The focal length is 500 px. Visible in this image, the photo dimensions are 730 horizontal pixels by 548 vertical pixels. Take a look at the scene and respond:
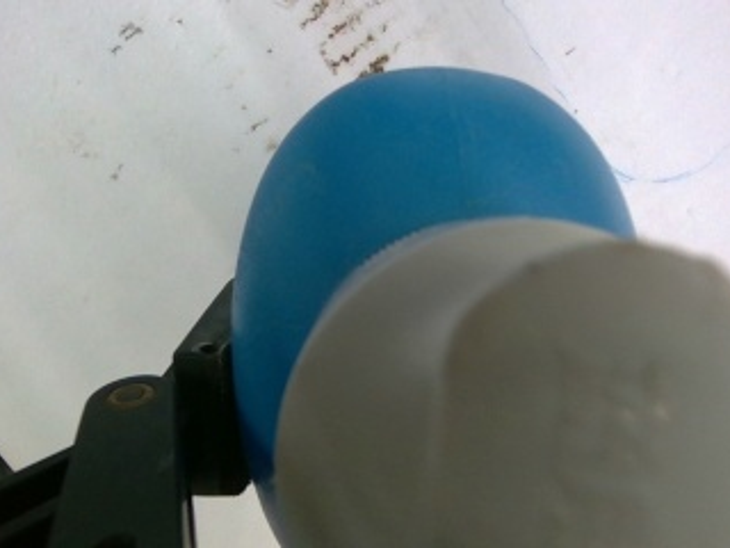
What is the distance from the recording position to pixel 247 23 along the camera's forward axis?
20.8 cm

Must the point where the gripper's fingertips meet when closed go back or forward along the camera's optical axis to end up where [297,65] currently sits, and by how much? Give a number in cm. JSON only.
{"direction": "forward", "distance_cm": 9.8}

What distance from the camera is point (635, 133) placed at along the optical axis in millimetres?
217

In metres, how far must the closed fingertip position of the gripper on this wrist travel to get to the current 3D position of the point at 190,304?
0.139

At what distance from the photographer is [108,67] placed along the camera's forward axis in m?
0.208

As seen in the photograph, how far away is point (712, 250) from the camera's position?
8.80 inches

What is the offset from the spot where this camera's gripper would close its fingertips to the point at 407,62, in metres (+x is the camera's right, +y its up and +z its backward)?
(0.009, 0.097, -0.099)

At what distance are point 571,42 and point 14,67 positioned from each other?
0.236 meters

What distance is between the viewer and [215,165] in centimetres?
21.4

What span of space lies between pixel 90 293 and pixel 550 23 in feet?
0.763

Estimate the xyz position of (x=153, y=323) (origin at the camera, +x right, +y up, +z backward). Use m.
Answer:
(-0.094, -0.022, -0.222)

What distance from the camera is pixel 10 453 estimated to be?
0.743 feet

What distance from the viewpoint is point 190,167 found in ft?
0.703

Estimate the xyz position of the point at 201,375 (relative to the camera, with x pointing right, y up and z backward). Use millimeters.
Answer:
(-28, -18, -86)

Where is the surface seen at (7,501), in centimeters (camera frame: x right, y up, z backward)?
(-4.9, -3.1, -6.8)

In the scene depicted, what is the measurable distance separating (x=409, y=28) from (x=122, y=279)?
0.166m

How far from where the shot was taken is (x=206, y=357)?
87 mm

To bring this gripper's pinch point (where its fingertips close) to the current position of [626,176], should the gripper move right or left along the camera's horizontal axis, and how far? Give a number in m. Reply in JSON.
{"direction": "right", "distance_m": 0.107}

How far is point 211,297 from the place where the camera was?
221 millimetres

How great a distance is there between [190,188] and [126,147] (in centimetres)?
3.2

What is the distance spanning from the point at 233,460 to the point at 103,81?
18.9 cm

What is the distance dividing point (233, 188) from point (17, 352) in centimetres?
12.3
